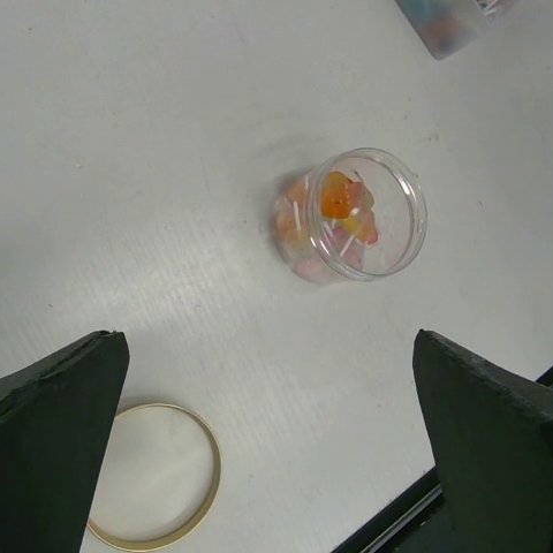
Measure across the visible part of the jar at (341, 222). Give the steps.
Physical size ≈ 9.9 cm
Endpoints: (277, 246), (421, 194)
Size in the image = sqrt((421 - 277)^2 + (246 - 194)^2) = 153 px
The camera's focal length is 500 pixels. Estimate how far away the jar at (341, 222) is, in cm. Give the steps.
Distance = focal length * physical size / size in the image = 500 * 9.9 / 153 = 32.4 cm
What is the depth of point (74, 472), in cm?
11.2
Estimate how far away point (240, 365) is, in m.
0.326
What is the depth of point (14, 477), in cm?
8.7
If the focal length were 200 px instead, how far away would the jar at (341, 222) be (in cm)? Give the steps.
Distance = focal length * physical size / size in the image = 200 * 9.9 / 153 = 12.9 cm
